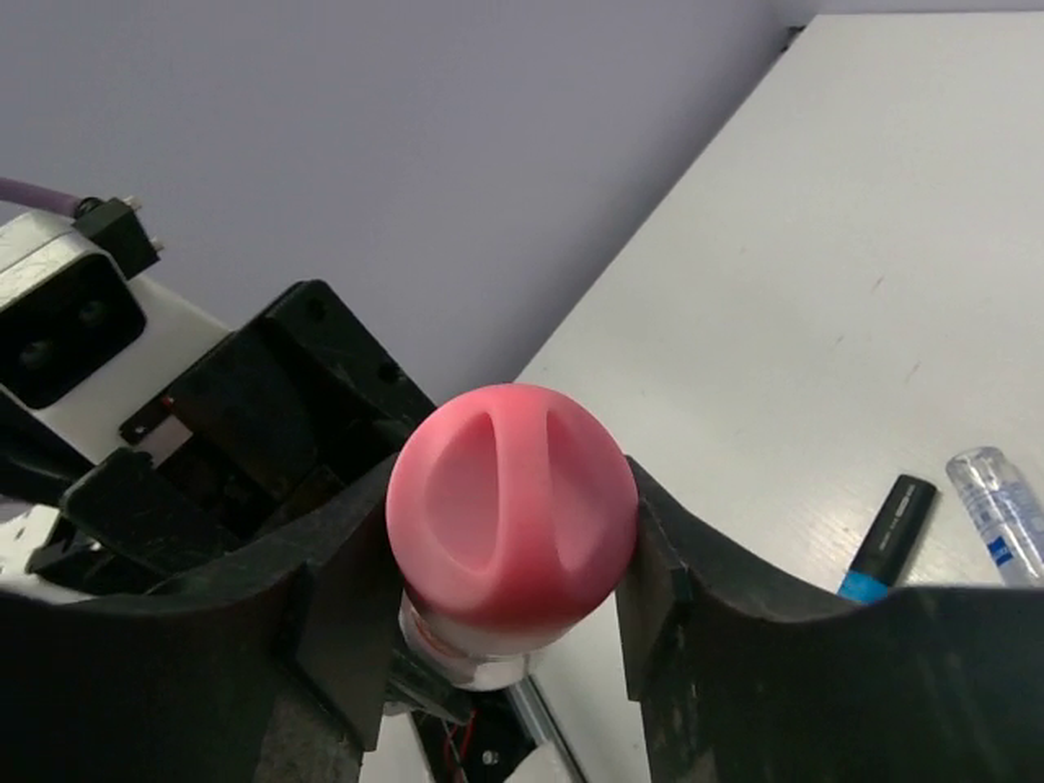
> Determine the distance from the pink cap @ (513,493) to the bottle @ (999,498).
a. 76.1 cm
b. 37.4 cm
b
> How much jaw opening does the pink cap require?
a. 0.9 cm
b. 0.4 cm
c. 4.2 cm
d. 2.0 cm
c
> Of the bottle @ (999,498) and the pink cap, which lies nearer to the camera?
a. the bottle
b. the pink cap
b
